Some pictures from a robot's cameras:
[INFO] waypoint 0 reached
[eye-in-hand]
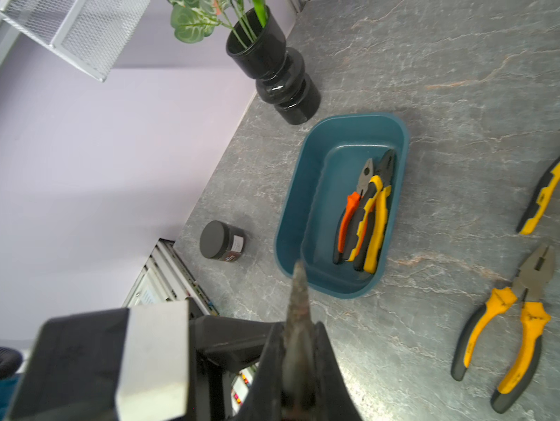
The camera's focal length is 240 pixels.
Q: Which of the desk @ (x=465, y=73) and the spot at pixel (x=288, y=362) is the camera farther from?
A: desk @ (x=465, y=73)
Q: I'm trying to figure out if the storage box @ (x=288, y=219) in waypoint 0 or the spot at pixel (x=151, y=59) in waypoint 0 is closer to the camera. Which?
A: storage box @ (x=288, y=219) in waypoint 0
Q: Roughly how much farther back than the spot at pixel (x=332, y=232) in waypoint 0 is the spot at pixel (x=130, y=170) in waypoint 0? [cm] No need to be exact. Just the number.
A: 19
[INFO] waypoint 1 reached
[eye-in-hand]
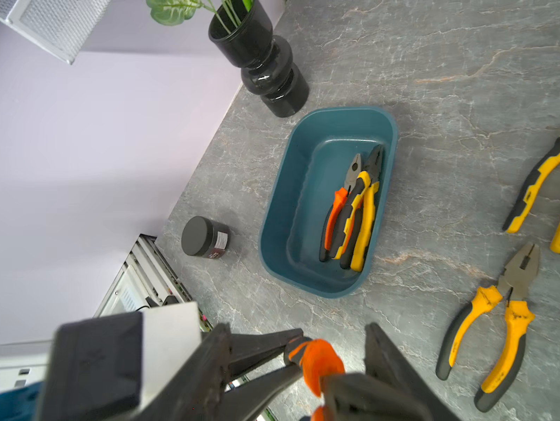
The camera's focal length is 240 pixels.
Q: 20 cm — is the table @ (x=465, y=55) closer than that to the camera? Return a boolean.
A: false
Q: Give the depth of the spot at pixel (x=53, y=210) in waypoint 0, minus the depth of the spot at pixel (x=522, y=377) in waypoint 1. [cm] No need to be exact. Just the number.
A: 29
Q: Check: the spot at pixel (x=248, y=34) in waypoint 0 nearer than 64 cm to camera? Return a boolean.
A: true
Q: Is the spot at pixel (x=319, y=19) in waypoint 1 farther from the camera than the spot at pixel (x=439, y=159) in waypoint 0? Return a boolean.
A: true
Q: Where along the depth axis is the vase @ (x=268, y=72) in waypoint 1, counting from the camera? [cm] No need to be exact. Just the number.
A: 39
